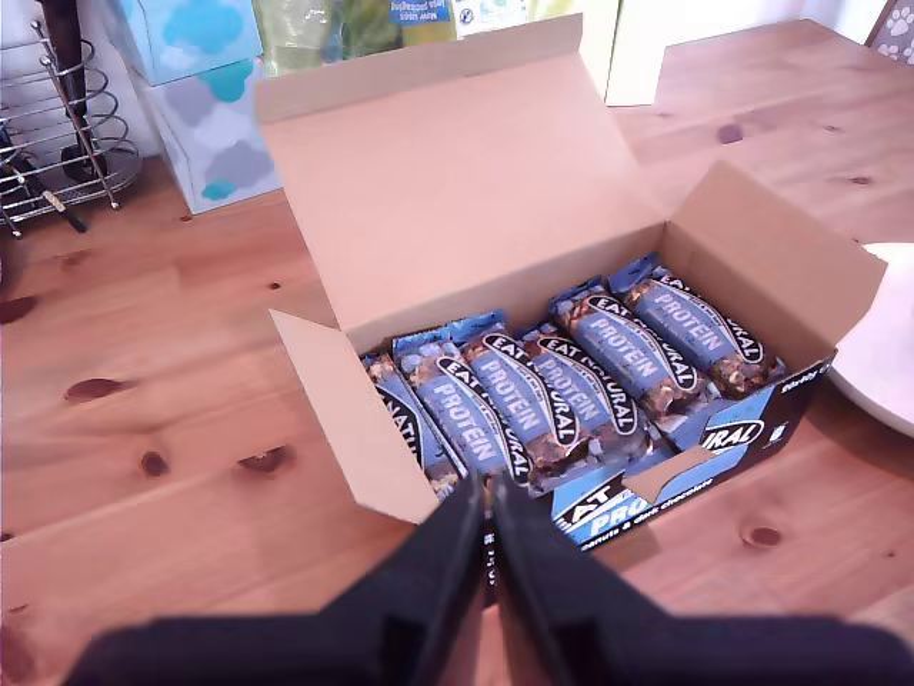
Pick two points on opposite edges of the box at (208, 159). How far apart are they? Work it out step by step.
Real size ≈ 12.0 cm
Edges: (196, 75), (216, 206)
Apparent size = √((216 − 196)² + (206 − 75)²) = 133 px
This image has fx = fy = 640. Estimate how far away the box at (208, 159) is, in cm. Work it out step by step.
Depth = focal length × real size ÷ apparent size = 640 × 12.0 ÷ 133 = 57.7 cm
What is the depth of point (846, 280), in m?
0.353
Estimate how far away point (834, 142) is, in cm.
67.4
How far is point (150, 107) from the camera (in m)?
0.553
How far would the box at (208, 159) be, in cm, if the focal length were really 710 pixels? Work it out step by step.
Depth = focal length × real size ÷ apparent size = 710 × 12.0 ÷ 133 = 64.1 cm
